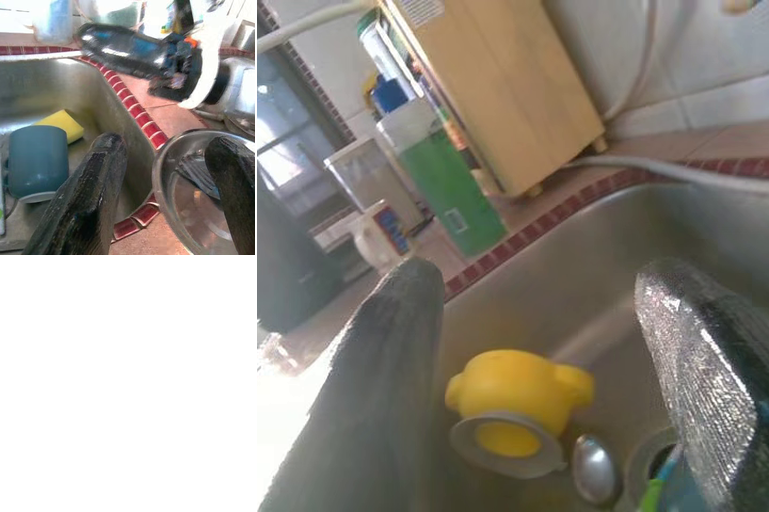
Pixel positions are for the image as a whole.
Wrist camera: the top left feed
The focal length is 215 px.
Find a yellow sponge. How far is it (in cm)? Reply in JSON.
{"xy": [65, 122], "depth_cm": 40.3}
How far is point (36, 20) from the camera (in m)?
0.343
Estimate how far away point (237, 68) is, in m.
0.198
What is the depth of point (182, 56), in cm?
17.5
